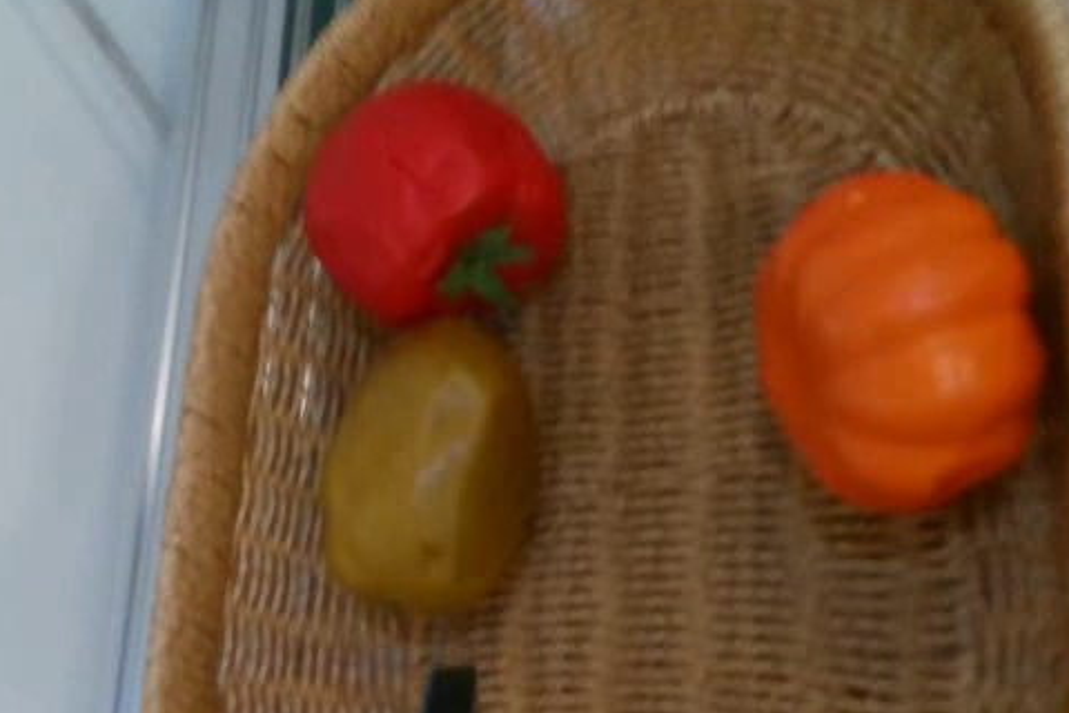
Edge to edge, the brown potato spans 6 cm.
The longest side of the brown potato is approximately 9 cm.
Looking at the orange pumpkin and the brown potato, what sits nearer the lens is the orange pumpkin.
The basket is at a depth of 40 cm.
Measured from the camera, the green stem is 42 cm away.
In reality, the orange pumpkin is 7 cm wide.
